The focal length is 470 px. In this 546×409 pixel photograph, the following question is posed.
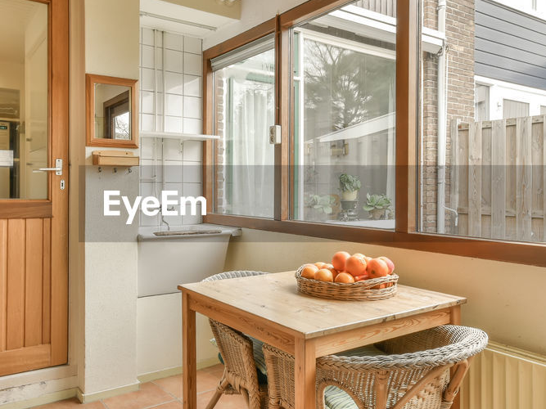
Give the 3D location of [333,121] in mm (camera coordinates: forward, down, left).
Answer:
(3057, -530, -374)

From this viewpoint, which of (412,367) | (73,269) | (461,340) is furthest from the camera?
(73,269)

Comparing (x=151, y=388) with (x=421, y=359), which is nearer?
(x=421, y=359)

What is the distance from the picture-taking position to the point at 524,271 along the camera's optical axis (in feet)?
6.14

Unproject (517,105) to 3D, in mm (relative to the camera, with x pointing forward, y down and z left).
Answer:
(2288, -457, -1122)

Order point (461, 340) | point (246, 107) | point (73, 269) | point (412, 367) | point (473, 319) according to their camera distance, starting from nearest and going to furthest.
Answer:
point (412, 367)
point (461, 340)
point (473, 319)
point (73, 269)
point (246, 107)

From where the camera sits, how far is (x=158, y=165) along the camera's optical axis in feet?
11.5

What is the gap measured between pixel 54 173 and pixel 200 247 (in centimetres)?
105

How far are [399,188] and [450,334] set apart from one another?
2.54ft

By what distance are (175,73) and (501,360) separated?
2.92 meters

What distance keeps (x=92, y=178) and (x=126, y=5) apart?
3.61ft

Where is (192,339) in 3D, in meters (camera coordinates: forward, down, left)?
(2.08, 0.60, 0.36)

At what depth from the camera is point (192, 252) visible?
3158 millimetres

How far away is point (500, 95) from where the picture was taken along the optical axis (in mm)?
2373

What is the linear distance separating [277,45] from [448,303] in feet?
6.51

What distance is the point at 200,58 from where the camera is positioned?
3.80 meters

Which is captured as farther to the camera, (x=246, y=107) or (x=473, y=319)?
(x=246, y=107)

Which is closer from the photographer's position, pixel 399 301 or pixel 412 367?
pixel 412 367

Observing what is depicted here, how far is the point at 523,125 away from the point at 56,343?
108 inches

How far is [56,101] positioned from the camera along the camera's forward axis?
2.72 meters

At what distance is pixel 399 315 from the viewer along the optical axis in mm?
1649

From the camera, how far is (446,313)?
73.7 inches

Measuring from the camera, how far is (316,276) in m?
1.88
